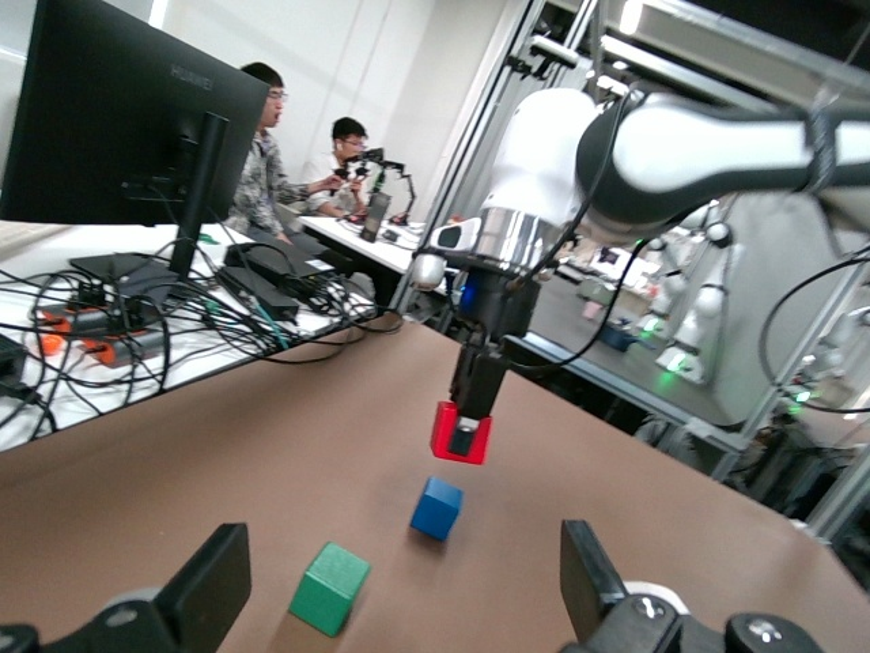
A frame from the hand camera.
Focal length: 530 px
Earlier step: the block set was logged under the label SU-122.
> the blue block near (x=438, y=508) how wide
roughly 0.048 m
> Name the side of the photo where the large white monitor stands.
Left, but the monitor is black.
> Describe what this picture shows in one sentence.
A robot arm holds a red block above a brown table with a blue and a green block on it, in a lab with a monitor, tangled cables and people in the background.
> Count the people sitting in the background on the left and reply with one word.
Two
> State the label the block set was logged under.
SU-122
